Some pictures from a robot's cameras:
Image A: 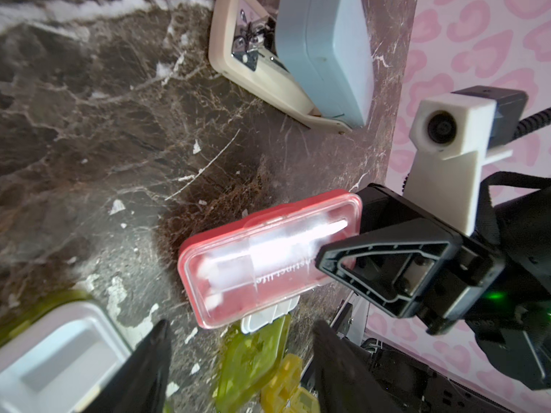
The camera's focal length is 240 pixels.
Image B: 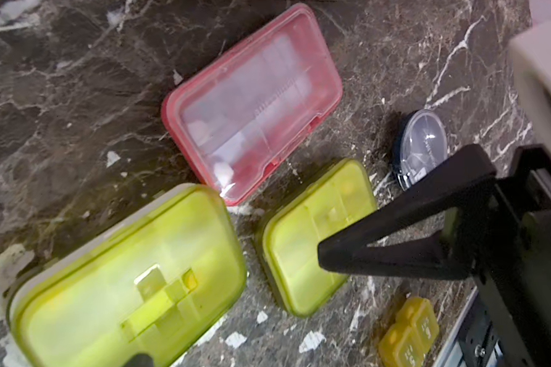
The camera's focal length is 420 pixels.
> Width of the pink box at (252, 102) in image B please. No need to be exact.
67 millimetres
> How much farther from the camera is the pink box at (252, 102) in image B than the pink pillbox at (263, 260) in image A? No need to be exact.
83 millimetres
